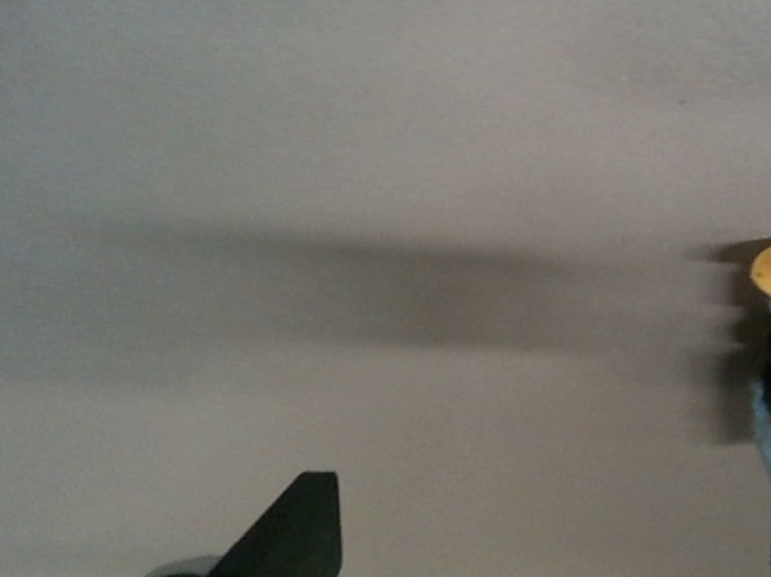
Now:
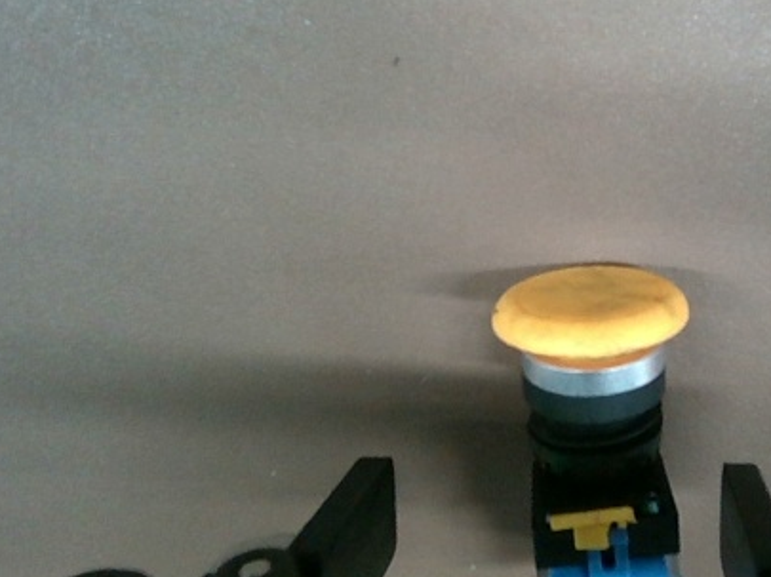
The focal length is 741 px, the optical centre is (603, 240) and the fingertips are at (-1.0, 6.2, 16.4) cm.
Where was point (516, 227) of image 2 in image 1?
[757, 213]
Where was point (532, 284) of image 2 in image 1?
out of view
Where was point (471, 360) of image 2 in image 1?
[722, 302]
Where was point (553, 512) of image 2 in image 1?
out of view
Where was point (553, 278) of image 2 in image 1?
out of view
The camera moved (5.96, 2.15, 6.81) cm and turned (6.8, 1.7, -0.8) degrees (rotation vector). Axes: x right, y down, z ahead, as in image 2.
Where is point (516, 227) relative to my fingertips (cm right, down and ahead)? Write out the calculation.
Same point in image 1: (757, 213)
Lens distortion: small
Without the rotation = (757, 213) rotated by (-6.8, -1.7, 0.8) degrees = (734, 303)
Shift in x = 734 - 516 = 218 px
Pixels from centre = 734 - 603 = 131 px
Depth = (focal length * move right - pixels from centre * move ahead) / shift = (741 * 5.96 - 131 * 6.81) / 218 = (4416.36 - 892.11) / 218 = 3524.25 / 218 = 16.2 cm
Right of the camera = (x - centre x) * depth / focal length = (516 - 603) * 16.2 / 741 = -1.9 cm
Down from the camera = (y - centre y) * depth / focal length = (227 - 240) * 16.2 / 741 = -0.3 cm
From the fingertips = (right, down, depth) - fingertips = (-1.9, -0.3, 16.2) - (-1.0, 6.2, 16.4) = (-0.9, -6.5, -0.2) cm
Would the fingertips close on that exact spot? no
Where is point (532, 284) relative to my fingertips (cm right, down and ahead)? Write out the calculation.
Same point in image 1: out of view, so can't triangulate
Depth by eye ~ 15.0 cm
Right of the camera = (x - centre x) * depth / focal length = (532 - 603) * 15.0 / 741 = -1.4 cm
Down from the camera = (y - centre y) * depth / focal length = (284 - 240) * 15.0 / 741 = 0.9 cm
From the fingertips = (right, down, depth) - fingertips = (-1.4, 0.9, 15.0) - (-1.0, 6.2, 16.4) = (-0.4, -5.3, -1.4) cm
Would the fingertips close on that exact spot? no
